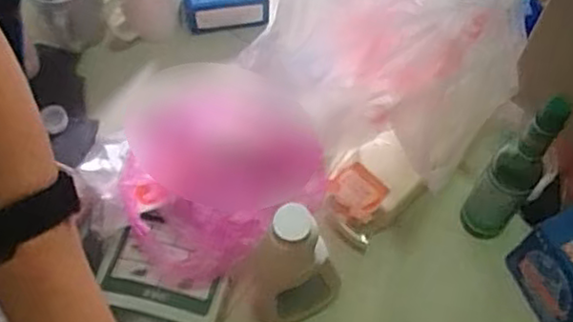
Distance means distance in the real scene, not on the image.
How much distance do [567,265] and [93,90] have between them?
1.911 ft

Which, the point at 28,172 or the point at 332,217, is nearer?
the point at 28,172

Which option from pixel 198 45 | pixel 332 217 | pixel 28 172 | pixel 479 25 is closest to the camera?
pixel 28 172

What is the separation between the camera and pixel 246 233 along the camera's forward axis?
0.61 metres

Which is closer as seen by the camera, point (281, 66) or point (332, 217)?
point (281, 66)

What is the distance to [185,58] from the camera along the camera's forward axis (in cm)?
85.3

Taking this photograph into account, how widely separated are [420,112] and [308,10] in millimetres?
150

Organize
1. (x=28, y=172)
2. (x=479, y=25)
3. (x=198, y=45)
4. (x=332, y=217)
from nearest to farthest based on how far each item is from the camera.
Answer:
(x=28, y=172), (x=479, y=25), (x=332, y=217), (x=198, y=45)

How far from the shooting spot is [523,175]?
0.63 metres

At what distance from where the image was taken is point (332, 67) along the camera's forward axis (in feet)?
2.15

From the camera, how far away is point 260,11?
80.7 cm

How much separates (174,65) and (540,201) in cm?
47.1

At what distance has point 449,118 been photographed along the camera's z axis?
1.964 ft

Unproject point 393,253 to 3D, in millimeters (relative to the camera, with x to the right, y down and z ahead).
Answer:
(121, 103, 759)

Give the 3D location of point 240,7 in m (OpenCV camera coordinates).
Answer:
(-0.055, -0.188, 0.804)

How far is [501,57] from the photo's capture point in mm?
586

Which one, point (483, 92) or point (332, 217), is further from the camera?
point (332, 217)

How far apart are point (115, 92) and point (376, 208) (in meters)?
0.38

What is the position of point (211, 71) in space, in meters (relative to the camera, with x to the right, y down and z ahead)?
(-0.095, -0.116, 0.860)

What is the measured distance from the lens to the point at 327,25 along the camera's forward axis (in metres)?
0.64

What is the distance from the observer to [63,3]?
75.7 centimetres

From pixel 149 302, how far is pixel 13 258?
0.937ft

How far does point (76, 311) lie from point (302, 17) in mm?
370
